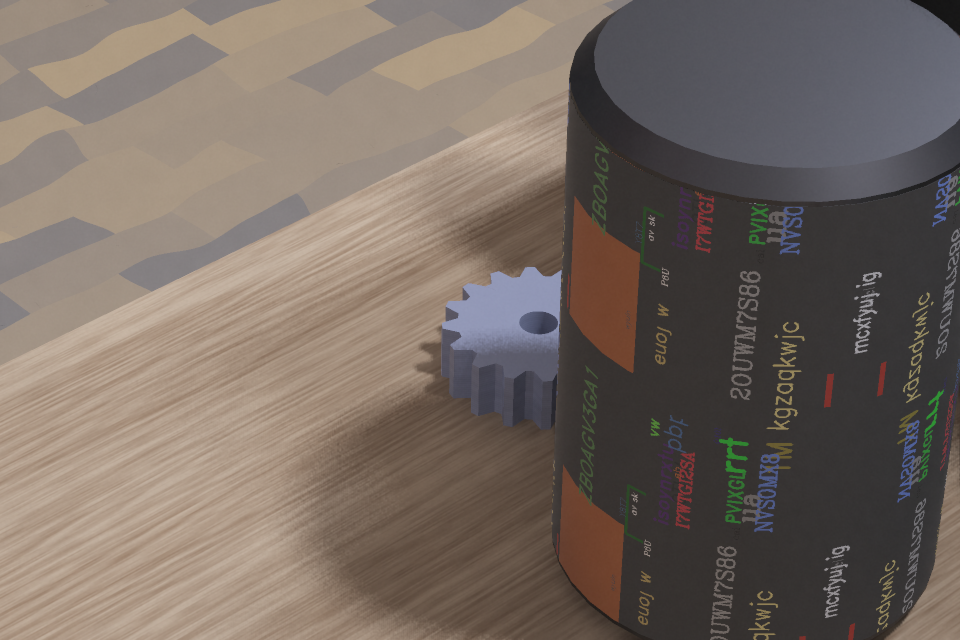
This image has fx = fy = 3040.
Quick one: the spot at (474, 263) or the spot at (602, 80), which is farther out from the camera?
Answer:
The spot at (474, 263).
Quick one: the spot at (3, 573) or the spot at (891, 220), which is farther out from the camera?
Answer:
The spot at (3, 573).
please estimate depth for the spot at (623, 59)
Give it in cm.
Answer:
52.6 cm.
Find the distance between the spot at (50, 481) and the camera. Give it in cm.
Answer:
60.3 cm.
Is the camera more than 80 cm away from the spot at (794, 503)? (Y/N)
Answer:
N.
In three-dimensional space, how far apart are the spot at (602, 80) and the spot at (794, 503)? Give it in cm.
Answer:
8.2 cm.
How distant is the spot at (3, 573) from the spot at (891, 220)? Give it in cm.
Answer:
18.8 cm.
